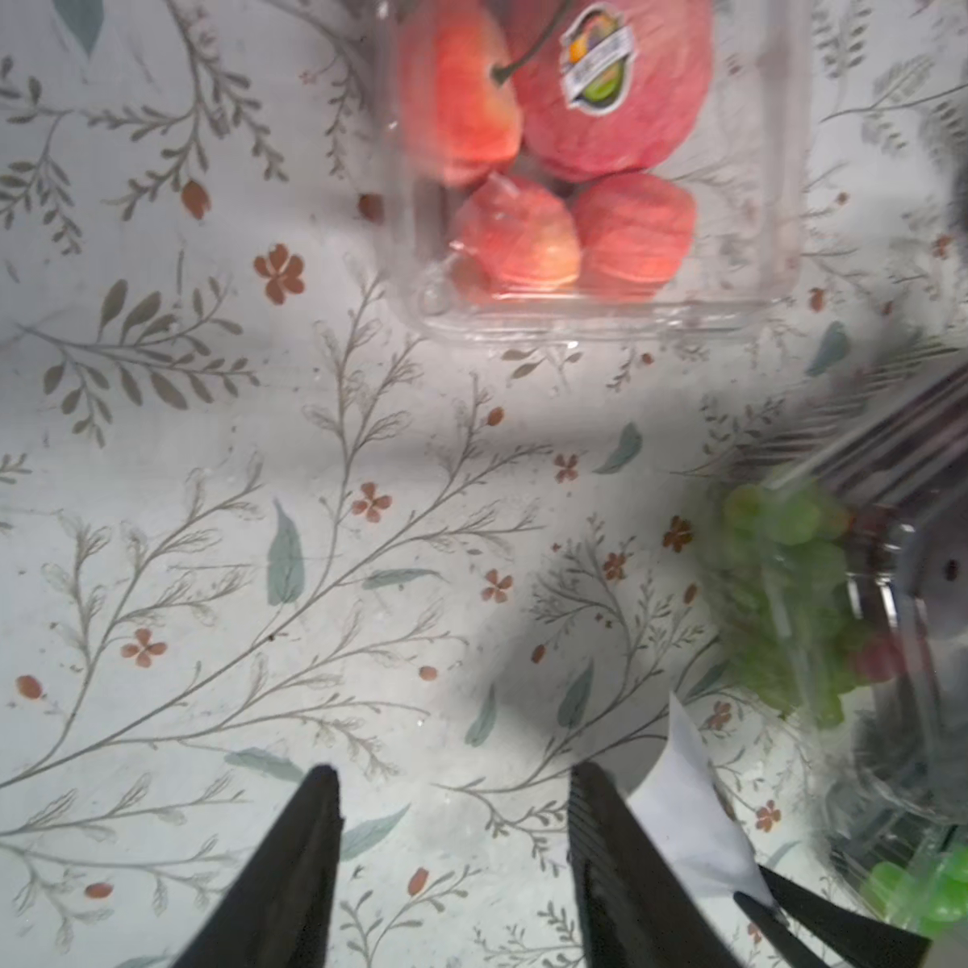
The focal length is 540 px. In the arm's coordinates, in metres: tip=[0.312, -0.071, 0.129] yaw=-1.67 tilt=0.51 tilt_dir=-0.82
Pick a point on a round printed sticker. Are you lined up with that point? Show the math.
Round printed sticker: at (598, 52)
Going straight down, the gripper lands at: (343, 601)
Offset right in the image ≈ 0.052 m
Offset up in the image ≈ 0.145 m
Image right, in the arm's axes = (cos(yaw), sin(yaw)) = (cos(-1.67), sin(-1.67)) = (-0.099, -0.995)
Image up, in the arm's axes = (-sin(yaw), cos(yaw)) = (0.995, -0.099)
Move = offset right × image right + offset up × image up = 0.052 × (-0.099, -0.995) + 0.145 × (0.995, -0.099) = (0.139, -0.066) m
Goal = tip + move = (0.312, -0.071) + (0.139, -0.066) = (0.451, -0.137) m
Length of the move = √(0.139² + (-0.066)²) = 0.154 m
Lined up (within 0.02 m)? 0.154 ≥ 0.02, so no
